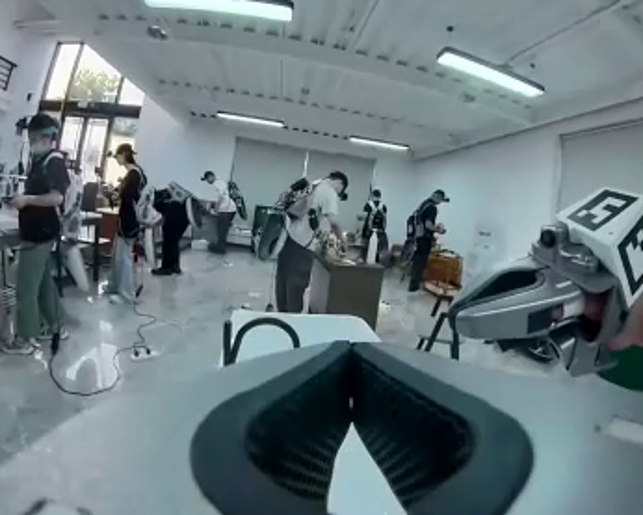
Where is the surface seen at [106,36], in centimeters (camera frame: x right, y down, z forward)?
(-246.1, -229.7, 210.3)

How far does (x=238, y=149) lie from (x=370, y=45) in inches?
136.94

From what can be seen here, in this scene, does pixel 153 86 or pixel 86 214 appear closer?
pixel 86 214

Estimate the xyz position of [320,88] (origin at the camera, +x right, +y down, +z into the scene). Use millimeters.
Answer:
(-47, -2481, 3648)

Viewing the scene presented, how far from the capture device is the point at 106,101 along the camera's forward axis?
5.197m

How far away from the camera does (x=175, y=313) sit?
2.700 metres

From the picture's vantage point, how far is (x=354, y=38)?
2.238 meters

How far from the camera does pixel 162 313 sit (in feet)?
8.617

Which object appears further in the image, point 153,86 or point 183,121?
point 183,121

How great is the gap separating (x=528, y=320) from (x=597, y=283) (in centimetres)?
6.3

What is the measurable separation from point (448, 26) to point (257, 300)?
140.32 inches

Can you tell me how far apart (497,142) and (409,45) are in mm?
2679

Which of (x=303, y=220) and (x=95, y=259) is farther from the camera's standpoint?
(x=95, y=259)

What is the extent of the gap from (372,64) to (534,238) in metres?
3.256

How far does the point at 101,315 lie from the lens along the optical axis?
227.6 centimetres

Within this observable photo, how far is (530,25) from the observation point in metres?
1.451

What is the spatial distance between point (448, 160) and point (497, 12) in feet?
12.227

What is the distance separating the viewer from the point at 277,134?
4.892 m

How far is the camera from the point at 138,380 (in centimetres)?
164.0

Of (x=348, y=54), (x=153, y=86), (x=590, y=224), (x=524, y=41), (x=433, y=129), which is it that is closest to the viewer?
(x=590, y=224)

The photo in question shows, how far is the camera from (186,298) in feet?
10.207

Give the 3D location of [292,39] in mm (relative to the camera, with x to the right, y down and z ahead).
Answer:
(-346, -2252, 2390)

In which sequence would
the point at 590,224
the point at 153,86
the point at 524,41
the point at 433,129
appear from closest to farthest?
the point at 590,224 < the point at 524,41 < the point at 153,86 < the point at 433,129
